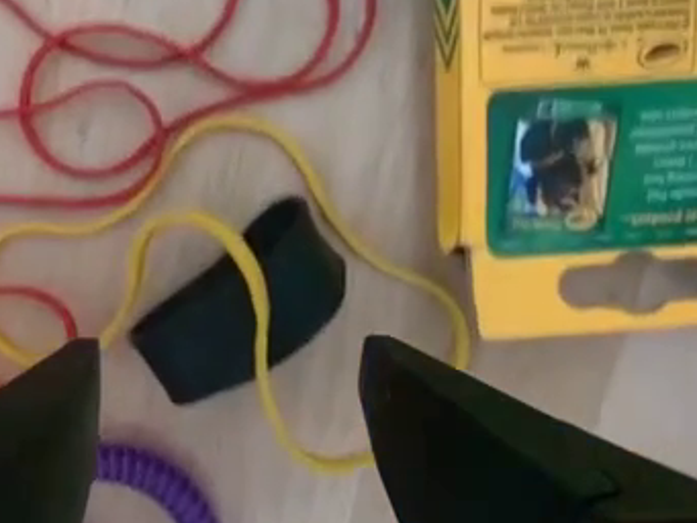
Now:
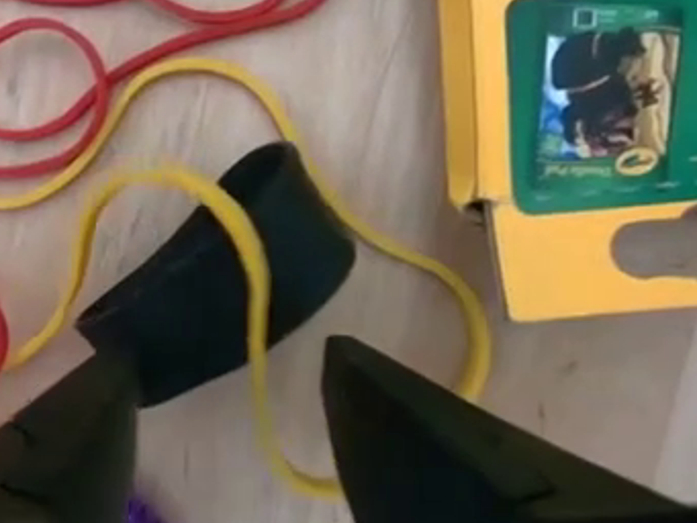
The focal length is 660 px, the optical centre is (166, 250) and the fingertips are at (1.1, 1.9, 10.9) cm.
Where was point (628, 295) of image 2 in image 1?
[571, 321]
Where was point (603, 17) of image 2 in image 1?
[561, 109]
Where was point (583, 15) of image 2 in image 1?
[545, 107]
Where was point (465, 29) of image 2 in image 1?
[455, 113]
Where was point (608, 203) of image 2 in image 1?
[558, 250]
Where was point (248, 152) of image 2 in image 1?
[271, 204]
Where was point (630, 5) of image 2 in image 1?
[581, 100]
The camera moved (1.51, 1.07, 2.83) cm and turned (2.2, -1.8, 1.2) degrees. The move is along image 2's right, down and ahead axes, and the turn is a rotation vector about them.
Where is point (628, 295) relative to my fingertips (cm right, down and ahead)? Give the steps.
Match in image 1: (571, 321)
Lens distortion: small
With the camera's turn undone = (571, 321) rotated by (-2.2, 1.8, -1.2) degrees = (604, 340)
Parallax in y = 340 - 295 = 45 px
Pixels from centre = 340 - 250 = 90 px
Depth = (focal length × move down - pixels from centre × move ahead) / parallax = (660 × 1.07 - 90 × 2.83) / 45 = (706.2 - 254.7) / 45 = 451.5 / 45 = 10.0 cm
Right of the camera = (x - centre x) × depth / focal length = (628 - 166) × 10.0 / 660 = 7.0 cm
Down from the camera = (y - centre y) × depth / focal length = (295 - 250) × 10.0 / 660 = 0.7 cm
From the fingertips = (right, down, depth) - fingertips = (7.0, 0.7, 10.0) - (1.1, 1.9, 10.9) = (5.9, -1.2, -0.9) cm
Would the fingertips close on that exact spot? no
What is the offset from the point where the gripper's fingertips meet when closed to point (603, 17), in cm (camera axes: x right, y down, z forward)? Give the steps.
Match in image 1: (561, 109)
Lens distortion: small
With the camera's turn undone = (561, 109) rotated by (-2.2, 1.8, -1.2) degrees = (584, 124)
Parallax in y = 124 - 17 = 107 px
Pixels from centre = 124 - 250 = -126 px
Depth = (focal length × move down - pixels from centre × move ahead) / parallax = (660 × 1.07 - (-126) × 2.83) / 107 = (706.2 - (-356.58)) / 107 = 1062.78 / 107 = 9.9 cm
Right of the camera = (x - centre x) × depth / focal length = (603 - 166) × 9.9 / 660 = 6.6 cm
Down from the camera = (y - centre y) × depth / focal length = (17 - 250) × 9.9 / 660 = -3.5 cm
From the fingertips = (right, down, depth) - fingertips = (6.6, -3.5, 9.9) - (1.1, 1.9, 10.9) = (5.5, -5.4, -1.0) cm
Would the fingertips close on that exact spot? no
